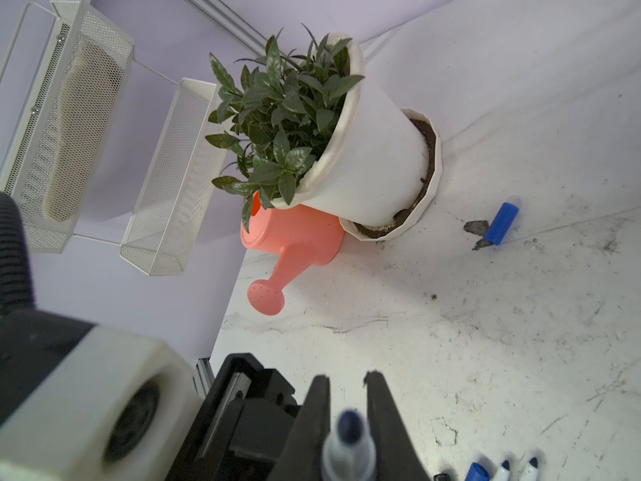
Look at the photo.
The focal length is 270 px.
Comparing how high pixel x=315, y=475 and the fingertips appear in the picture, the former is lower.
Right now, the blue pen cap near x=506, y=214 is 205 mm from the gripper tips.
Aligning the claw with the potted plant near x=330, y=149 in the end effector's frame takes 14 mm to the left and 50 mm up.
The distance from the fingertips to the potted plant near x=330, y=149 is 161 mm.
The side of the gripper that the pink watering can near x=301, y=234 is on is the left.
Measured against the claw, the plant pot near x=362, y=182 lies right.
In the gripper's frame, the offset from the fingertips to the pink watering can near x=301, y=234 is 61 mm to the left, 68 mm down and 252 mm forward.
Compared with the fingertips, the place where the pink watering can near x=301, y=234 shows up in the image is higher.
